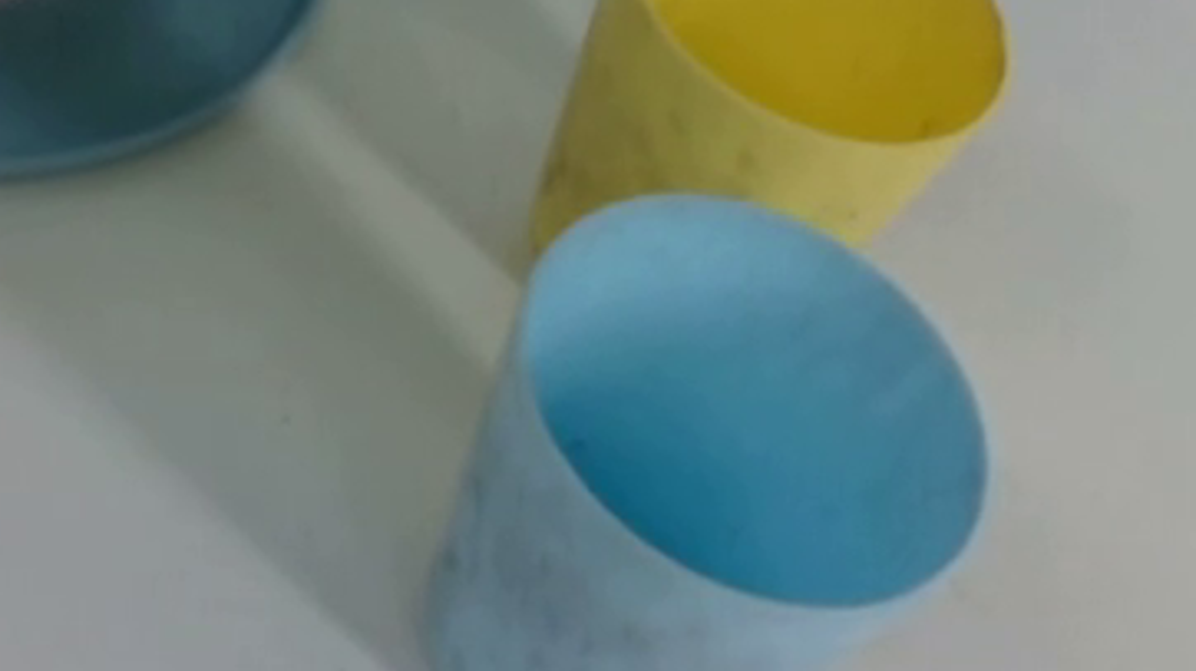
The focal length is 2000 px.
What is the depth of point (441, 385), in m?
0.394
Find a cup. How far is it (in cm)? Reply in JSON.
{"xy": [728, 471], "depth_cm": 35.3}
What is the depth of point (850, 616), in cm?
28.1
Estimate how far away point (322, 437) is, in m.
0.378
